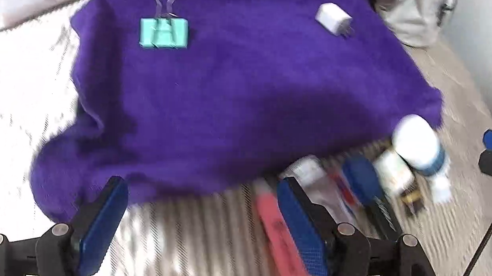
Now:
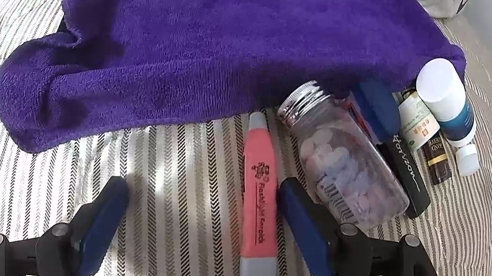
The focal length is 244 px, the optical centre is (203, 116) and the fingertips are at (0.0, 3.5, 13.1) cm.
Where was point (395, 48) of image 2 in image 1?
[378, 98]
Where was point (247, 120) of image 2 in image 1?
[253, 185]
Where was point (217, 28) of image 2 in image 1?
[222, 98]
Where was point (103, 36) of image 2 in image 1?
[115, 113]
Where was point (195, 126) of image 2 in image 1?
[209, 195]
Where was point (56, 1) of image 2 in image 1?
[54, 55]
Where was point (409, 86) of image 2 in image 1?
[389, 139]
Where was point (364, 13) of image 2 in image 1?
[352, 64]
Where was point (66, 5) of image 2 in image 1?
[77, 83]
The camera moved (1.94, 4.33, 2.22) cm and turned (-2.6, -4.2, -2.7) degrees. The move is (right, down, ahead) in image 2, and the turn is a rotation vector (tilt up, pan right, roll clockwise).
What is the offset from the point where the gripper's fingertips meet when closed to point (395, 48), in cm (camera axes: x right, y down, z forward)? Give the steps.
Match in image 1: (378, 98)
Lens distortion: too large to triangulate
Estimated depth ≈ 16.5 cm
Right of the camera ≈ 17.5 cm
Down from the camera ≈ -6.2 cm
From the fingertips = (right, down, depth) - fingertips = (17.5, -6.2, 16.5) - (0.0, 3.5, 13.1) = (17.5, -9.7, 3.4) cm
Between the fingers? no
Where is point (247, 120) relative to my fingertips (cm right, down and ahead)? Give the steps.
Match in image 1: (253, 185)
Lens distortion: too large to triangulate
Estimated depth ≈ 13.8 cm
Right of the camera = (x - centre x) · depth / focal length = (247 - 203) · 13.8 / 244 = 2.5 cm
Down from the camera = (y - centre y) · depth / focal length = (120 - 116) · 13.8 / 244 = 0.2 cm
From the fingertips = (right, down, depth) - fingertips = (2.5, 0.2, 13.8) - (0.0, 3.5, 13.1) = (2.5, -3.3, 0.7) cm
Between the fingers? no
